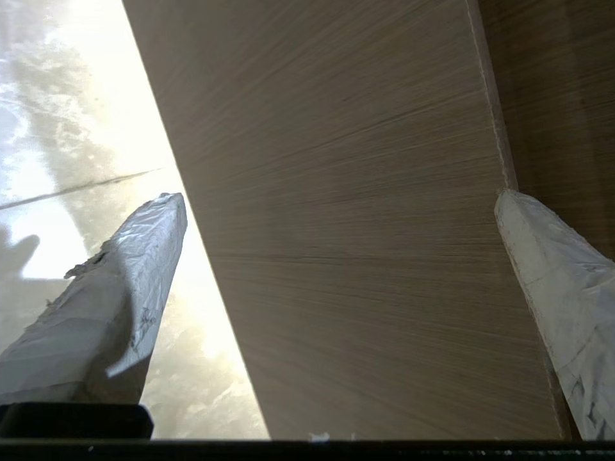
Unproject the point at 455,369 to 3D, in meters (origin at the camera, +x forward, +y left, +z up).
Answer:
(0.148, -0.052, -0.050)

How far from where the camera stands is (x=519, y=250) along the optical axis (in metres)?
0.102

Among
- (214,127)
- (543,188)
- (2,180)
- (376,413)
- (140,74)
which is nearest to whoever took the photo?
(543,188)

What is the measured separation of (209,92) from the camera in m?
0.229

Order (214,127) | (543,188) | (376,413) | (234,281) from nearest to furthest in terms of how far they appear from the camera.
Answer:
(543,188) → (376,413) → (214,127) → (234,281)

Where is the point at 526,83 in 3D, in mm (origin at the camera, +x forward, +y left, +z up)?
(112, -59, 40)

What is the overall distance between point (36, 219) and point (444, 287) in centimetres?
46.3

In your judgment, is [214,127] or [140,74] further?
[140,74]

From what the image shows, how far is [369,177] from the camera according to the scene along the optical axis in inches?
6.02

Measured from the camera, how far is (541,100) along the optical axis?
11.1cm

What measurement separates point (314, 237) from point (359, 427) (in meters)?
0.102

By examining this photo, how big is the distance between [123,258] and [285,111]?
0.109 meters

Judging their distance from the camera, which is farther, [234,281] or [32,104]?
[32,104]

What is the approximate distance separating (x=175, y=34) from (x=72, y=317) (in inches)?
8.40

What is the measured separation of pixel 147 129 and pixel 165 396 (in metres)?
0.333

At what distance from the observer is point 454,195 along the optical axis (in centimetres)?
12.7

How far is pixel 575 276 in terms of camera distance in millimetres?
83

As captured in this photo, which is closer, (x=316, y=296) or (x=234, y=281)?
(x=316, y=296)

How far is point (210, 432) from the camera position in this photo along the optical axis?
0.545 meters

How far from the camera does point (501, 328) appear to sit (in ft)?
0.419

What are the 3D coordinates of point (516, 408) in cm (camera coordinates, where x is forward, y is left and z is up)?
(13.2, -6.7, -5.7)

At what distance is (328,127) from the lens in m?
0.162
